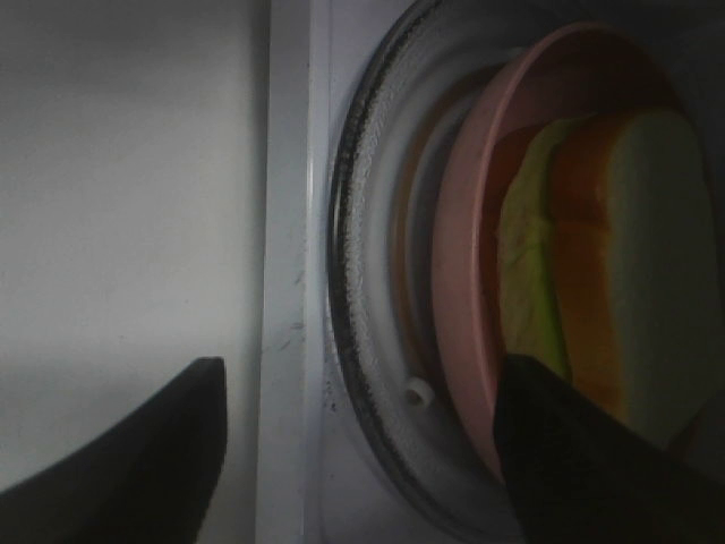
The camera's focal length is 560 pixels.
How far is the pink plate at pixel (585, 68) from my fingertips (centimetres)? Around 21.2 centimetres, I'd say.
